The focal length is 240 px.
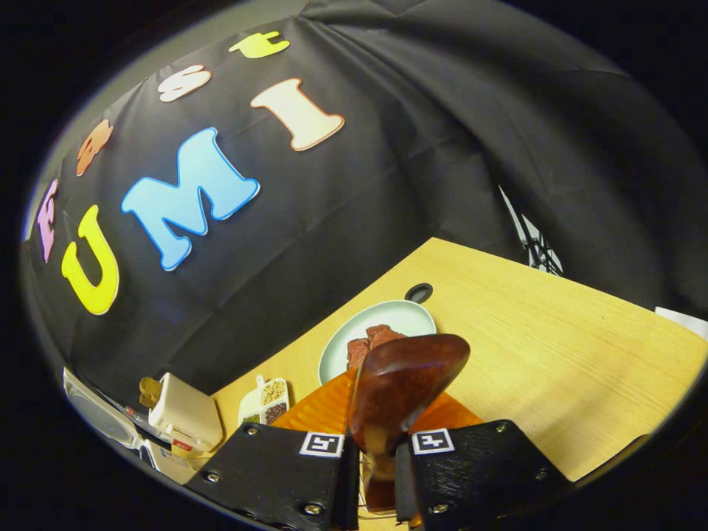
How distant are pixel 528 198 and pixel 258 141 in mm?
729

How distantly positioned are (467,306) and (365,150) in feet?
1.629

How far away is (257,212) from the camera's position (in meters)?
0.546

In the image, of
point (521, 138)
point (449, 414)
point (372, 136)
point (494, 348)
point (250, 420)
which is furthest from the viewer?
point (372, 136)

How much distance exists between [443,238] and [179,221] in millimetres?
733

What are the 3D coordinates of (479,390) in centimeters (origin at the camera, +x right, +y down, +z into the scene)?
(13.2, 15.3, 19.5)

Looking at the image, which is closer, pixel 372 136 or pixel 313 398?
pixel 313 398

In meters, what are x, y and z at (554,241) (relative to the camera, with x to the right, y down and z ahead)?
(0.543, -0.080, 0.471)

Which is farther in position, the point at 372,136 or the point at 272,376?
the point at 372,136

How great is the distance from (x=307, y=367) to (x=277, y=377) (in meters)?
0.090

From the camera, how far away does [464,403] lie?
19.2cm

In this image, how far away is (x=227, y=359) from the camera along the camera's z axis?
1.915 ft

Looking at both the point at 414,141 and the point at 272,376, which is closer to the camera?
the point at 272,376

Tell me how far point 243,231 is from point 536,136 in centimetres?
76.4

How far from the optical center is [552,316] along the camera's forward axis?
202 millimetres

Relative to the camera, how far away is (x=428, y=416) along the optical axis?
80mm

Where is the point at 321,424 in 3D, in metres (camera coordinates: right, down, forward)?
(-0.016, 0.076, 0.079)

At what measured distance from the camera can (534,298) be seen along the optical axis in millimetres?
240

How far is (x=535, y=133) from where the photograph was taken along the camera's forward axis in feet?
1.128

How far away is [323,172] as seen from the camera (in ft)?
1.818

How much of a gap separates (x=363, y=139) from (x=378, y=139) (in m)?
0.041

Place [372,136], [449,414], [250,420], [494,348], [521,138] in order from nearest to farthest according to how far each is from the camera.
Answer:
[449,414], [494,348], [250,420], [521,138], [372,136]

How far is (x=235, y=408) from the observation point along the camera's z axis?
40.2 centimetres
